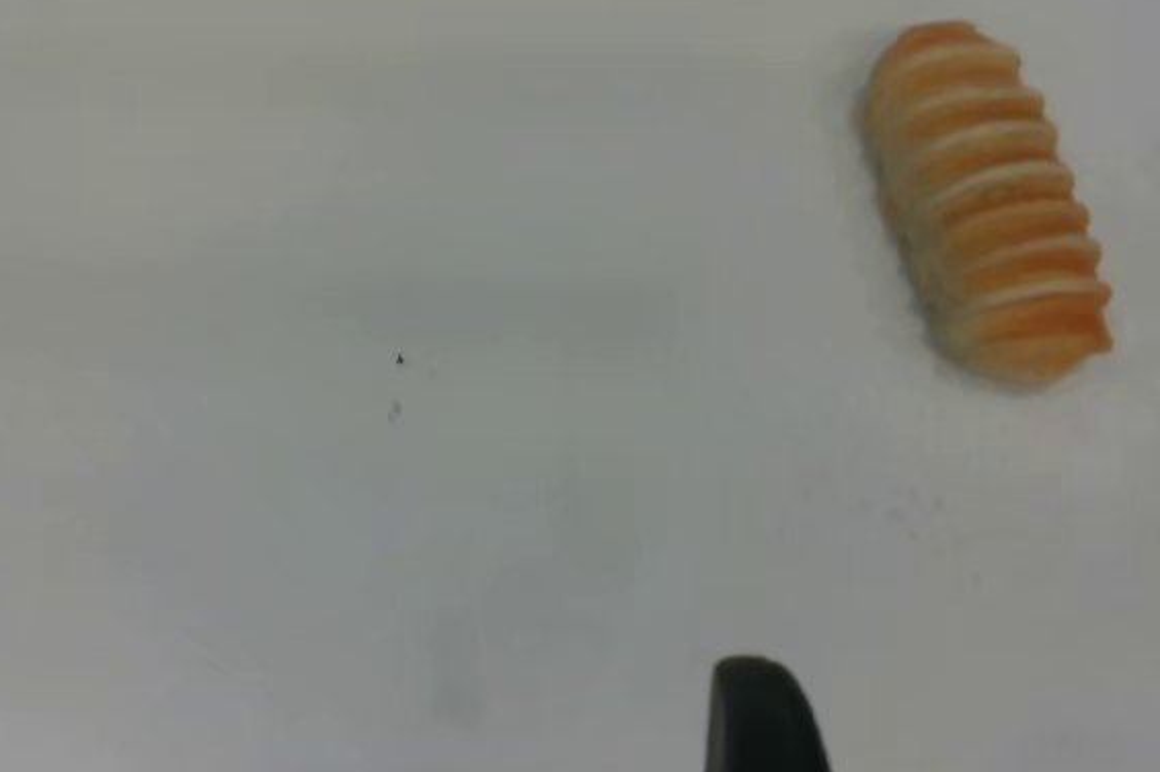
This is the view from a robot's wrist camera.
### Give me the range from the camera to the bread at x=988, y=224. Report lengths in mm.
about 446 mm

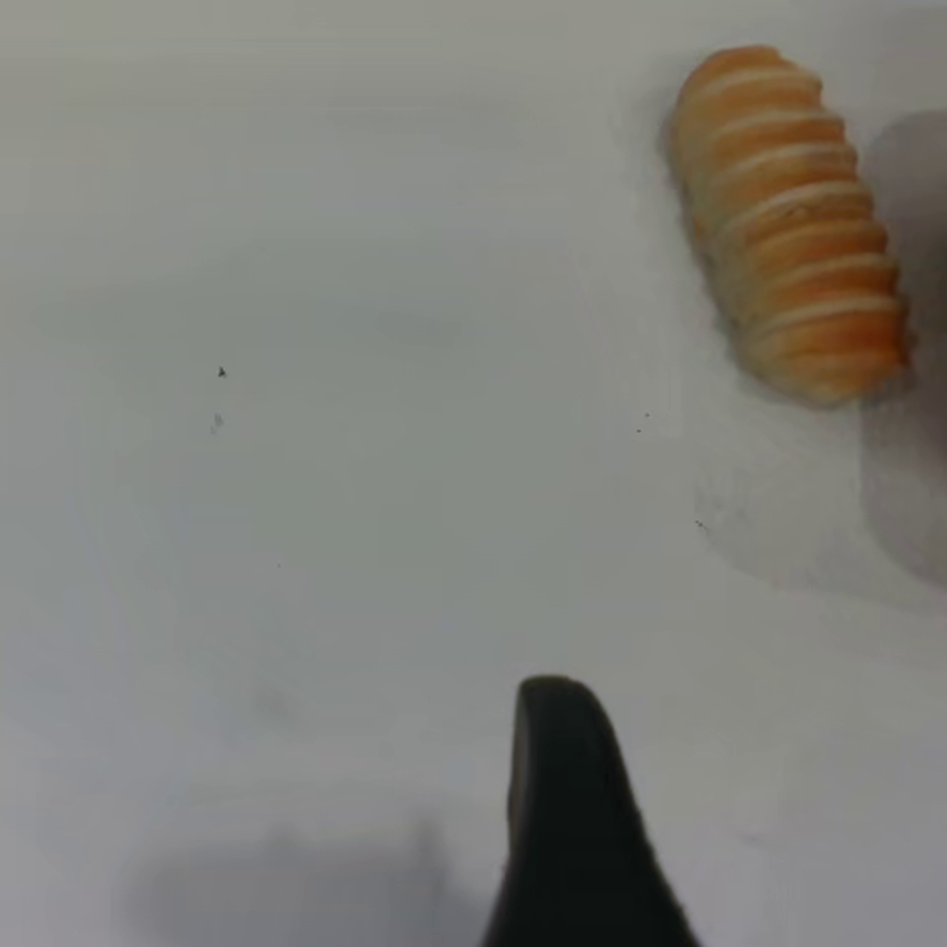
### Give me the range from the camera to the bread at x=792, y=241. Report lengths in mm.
about 443 mm

